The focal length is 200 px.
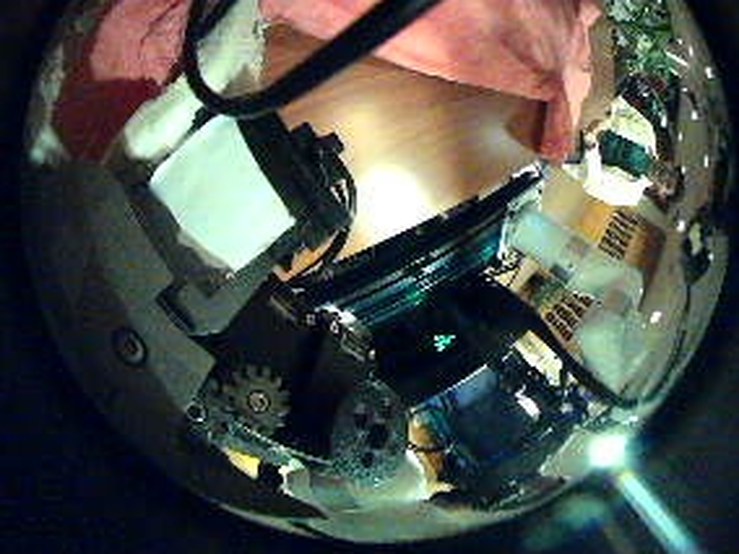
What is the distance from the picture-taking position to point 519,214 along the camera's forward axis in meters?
0.317

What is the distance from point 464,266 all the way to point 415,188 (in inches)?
11.52

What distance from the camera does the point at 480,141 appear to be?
0.126 metres

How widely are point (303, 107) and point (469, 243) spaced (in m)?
0.336

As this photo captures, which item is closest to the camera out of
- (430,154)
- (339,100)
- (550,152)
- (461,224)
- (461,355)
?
(339,100)

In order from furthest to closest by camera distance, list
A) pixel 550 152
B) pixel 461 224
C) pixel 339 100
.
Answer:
pixel 461 224 → pixel 550 152 → pixel 339 100

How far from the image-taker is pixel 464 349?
0.401 meters

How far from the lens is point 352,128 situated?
3.66 inches

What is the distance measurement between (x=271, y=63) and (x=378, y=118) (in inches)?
2.82

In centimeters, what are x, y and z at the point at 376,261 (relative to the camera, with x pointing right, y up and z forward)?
(1.0, 2.4, 32.3)

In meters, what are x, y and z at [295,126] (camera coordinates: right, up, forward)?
(-0.044, 0.079, 0.083)

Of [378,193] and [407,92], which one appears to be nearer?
[407,92]

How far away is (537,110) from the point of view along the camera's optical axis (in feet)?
0.380

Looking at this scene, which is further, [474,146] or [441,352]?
[441,352]

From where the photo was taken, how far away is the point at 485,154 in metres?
0.138

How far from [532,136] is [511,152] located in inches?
1.79

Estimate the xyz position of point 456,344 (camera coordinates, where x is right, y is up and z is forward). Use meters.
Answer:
(0.180, -0.158, 0.424)

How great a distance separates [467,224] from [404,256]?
0.119 meters

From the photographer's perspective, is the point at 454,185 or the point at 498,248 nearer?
the point at 454,185

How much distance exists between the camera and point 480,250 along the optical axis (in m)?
0.369

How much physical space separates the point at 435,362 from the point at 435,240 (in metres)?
0.267

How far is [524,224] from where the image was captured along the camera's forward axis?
1.036 feet

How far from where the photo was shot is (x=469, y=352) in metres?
0.388
